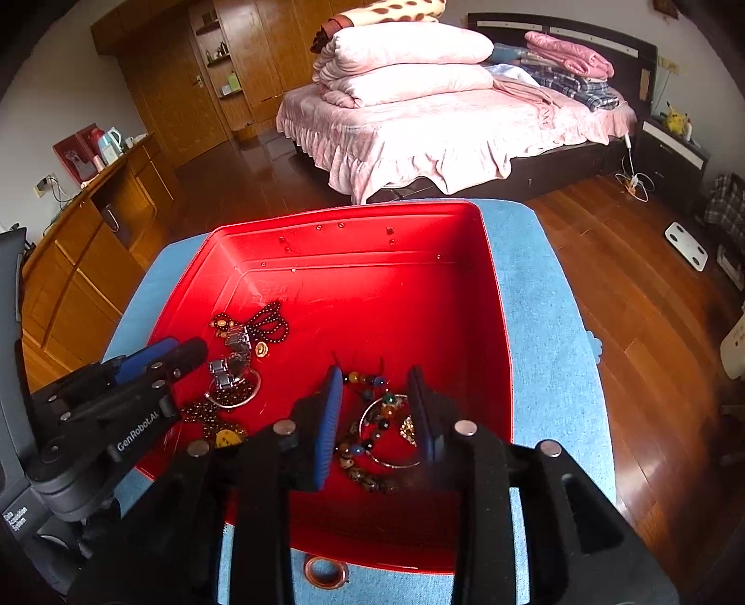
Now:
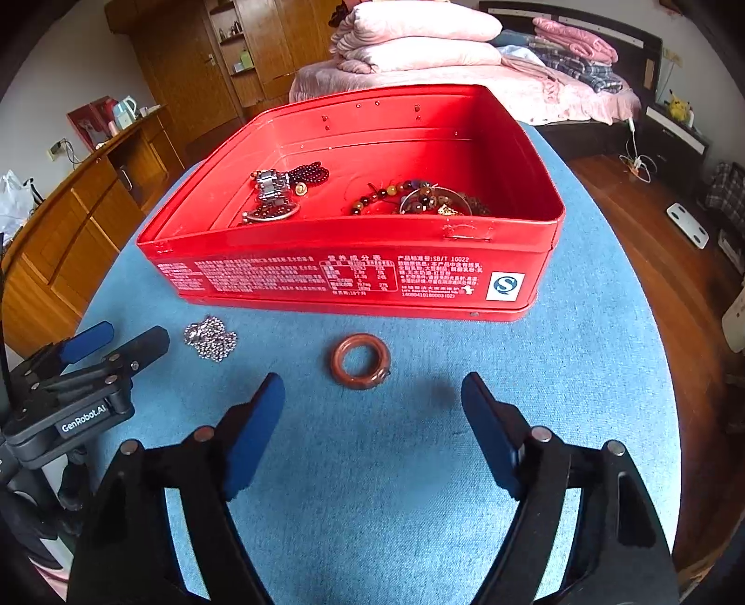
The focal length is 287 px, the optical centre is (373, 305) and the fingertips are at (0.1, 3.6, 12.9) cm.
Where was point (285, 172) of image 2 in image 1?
[243, 323]
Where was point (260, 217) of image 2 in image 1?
[220, 402]
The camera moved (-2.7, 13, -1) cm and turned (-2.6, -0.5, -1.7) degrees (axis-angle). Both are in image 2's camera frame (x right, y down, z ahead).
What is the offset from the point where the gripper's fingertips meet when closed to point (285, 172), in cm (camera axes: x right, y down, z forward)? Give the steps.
In image 1: (243, 323)
Lens distortion: too large to triangulate
Depth by eye ≈ 24.9 cm
Right of the camera ≈ -8.6 cm
Down from the camera ≈ -12.9 cm
From the fingertips = (right, down, depth) - fingertips = (-8.6, -12.9, 24.9) - (0.1, 3.6, 12.9) = (-8.7, -16.5, 12.0) cm
Between the fingers? no
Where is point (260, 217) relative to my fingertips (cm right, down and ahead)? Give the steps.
In image 1: (220, 402)
Lens distortion: too large to triangulate
Depth by eye ≈ 20.4 cm
Right of the camera ≈ -8.9 cm
Down from the camera ≈ -6.8 cm
From the fingertips = (right, down, depth) - fingertips = (-8.9, -6.8, 20.4) - (0.1, 3.6, 12.9) = (-9.0, -10.4, 7.5) cm
Between the fingers? no
